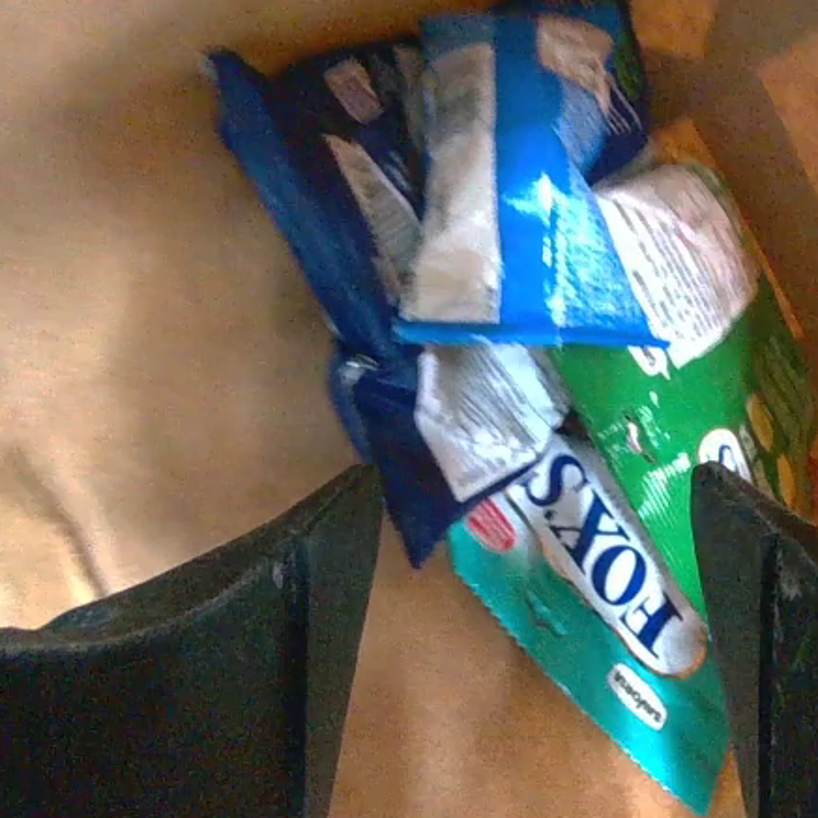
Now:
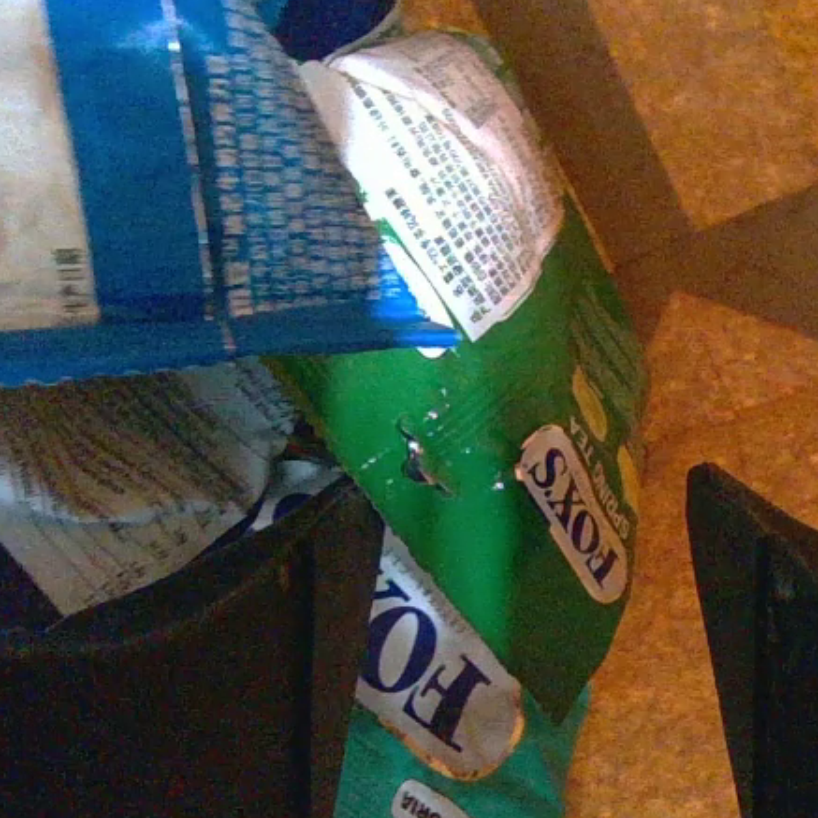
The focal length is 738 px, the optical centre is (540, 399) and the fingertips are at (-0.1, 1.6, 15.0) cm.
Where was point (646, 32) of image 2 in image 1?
out of view
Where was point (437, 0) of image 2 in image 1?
[676, 135]
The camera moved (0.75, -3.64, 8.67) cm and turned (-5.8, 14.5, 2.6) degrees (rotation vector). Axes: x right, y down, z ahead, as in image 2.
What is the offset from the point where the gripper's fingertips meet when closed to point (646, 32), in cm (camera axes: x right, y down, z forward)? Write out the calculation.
In image 1: out of view, so can't triangulate
Depth by eye ≈ 18.8 cm
Right of the camera = (x - centre x) * depth / focal length = (646 - 540) * 18.8 / 738 = 2.7 cm
Down from the camera = (y - centre y) * depth / focal length = (32 - 399) * 18.8 / 738 = -9.3 cm
Offset = (right, down, depth) - fingertips = (2.7, -9.3, 18.8) - (-0.1, 1.6, 15.0) = (2.8, -10.9, 3.8) cm
Between the fingers? no
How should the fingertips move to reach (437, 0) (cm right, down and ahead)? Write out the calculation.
In image 1: (676, 135)
Lens distortion: too large to triangulate
Depth by eye ≈ 19.5 cm
Right of the camera ≈ -2.8 cm
Down from the camera ≈ -10.7 cm
Offset = (right, down, depth) - fingertips = (-2.8, -10.7, 19.5) - (-0.1, 1.6, 15.0) = (-2.7, -12.3, 4.5) cm
Between the fingers? no
